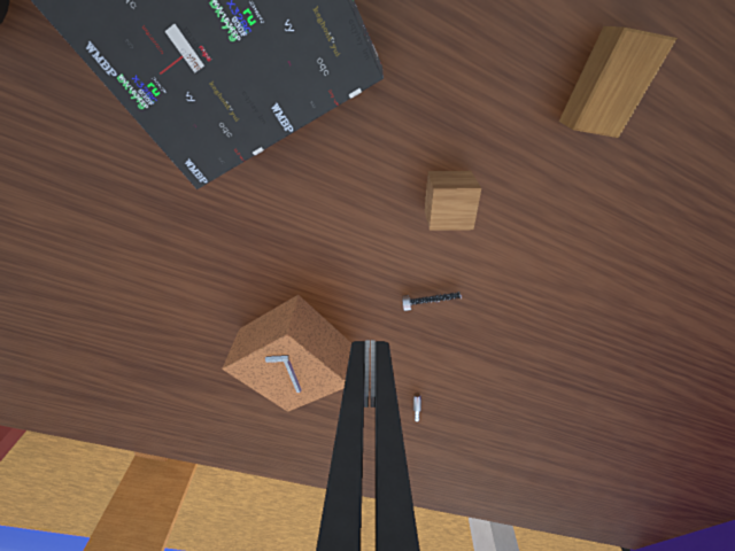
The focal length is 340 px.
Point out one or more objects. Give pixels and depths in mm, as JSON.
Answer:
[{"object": "hex key", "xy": [288, 367], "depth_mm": 321}, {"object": "block", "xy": [614, 79], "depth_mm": 202}, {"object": "cube", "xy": [451, 200], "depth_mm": 242}, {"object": "box", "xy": [303, 347], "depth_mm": 312}, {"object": "plug", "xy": [417, 405], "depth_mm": 443}, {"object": "bolt", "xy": [426, 300], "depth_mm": 333}]

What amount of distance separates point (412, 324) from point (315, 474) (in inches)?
16.28

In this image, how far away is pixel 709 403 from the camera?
17.57 inches

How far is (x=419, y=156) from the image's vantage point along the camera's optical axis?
0.257 meters

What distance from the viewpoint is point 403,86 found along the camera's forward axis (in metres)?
0.228

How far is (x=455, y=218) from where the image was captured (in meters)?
0.251

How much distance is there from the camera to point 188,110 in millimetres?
188

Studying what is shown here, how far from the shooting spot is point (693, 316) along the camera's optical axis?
351mm

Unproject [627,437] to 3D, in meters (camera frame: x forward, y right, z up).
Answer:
(0.505, 0.388, -0.243)

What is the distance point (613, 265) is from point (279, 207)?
0.308m

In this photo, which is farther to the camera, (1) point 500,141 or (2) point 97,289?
(2) point 97,289

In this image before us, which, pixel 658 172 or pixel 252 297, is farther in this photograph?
pixel 252 297

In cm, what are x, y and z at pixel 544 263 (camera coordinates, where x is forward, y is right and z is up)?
(31.4, 16.5, 1.1)

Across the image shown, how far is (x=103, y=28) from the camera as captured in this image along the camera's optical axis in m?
0.166

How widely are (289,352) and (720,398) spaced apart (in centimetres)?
55.2

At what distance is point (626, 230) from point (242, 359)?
14.33 inches

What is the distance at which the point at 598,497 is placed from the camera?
643 mm

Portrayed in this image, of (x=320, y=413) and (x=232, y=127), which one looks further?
(x=320, y=413)
